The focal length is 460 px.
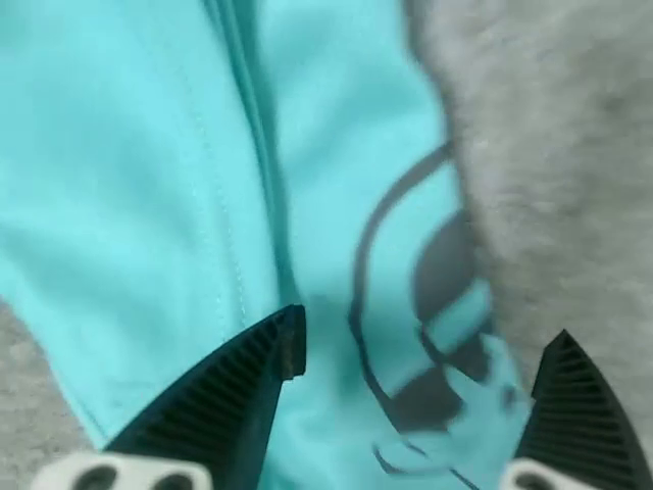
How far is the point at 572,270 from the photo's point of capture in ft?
0.459

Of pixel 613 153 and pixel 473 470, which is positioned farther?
pixel 473 470

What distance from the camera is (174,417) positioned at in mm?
87

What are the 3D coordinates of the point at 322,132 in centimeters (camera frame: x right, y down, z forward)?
(-0.3, -2.9, 11.6)

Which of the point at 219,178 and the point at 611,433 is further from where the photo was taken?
the point at 219,178

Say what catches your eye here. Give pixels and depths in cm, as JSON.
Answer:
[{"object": "teal shirt", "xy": [152, 204], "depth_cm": 12.4}]

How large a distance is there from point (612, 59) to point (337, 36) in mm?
70

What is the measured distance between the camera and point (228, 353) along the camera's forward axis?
0.105 metres

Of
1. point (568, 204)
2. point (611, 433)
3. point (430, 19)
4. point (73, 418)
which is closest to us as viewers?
point (611, 433)

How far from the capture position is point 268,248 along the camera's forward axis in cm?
12.6

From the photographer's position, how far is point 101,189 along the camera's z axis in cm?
12.2

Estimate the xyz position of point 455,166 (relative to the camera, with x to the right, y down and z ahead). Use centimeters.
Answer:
(3.3, -2.1, 12.6)

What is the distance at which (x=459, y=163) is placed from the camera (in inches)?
4.94

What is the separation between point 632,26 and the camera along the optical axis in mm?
114

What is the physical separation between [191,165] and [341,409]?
85mm

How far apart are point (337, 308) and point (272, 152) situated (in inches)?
1.87

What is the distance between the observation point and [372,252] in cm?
12.6

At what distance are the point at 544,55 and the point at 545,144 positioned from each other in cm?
2.3
